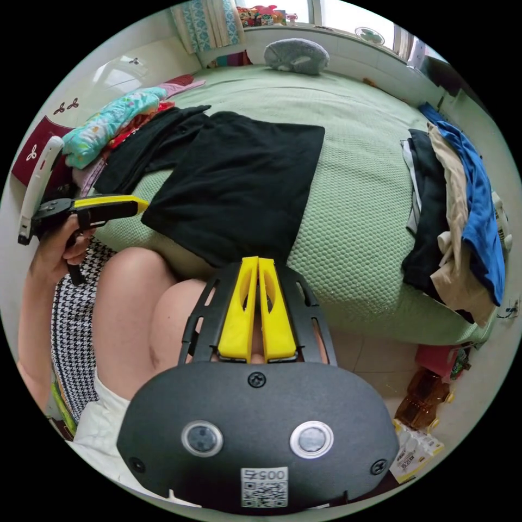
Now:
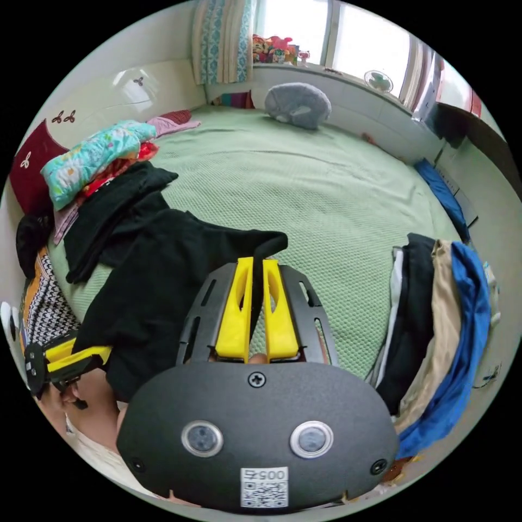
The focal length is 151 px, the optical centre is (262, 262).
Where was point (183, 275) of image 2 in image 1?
[243, 146]
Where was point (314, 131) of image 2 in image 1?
[317, 76]
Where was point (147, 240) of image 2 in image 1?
[202, 135]
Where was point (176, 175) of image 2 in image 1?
[209, 106]
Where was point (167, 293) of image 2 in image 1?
[231, 158]
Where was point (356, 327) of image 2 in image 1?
[387, 176]
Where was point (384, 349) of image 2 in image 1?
[414, 193]
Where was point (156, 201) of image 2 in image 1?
[200, 118]
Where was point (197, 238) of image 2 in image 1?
[248, 127]
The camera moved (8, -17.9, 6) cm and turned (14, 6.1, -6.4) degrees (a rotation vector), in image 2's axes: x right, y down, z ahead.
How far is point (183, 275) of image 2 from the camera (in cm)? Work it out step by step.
Same point in image 1: (243, 146)
Lens distortion: too large to triangulate
Depth ≈ 21.4 cm
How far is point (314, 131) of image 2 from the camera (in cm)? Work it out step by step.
Same point in image 1: (317, 76)
Lens distortion: too large to triangulate
Depth ≈ 65.4 cm
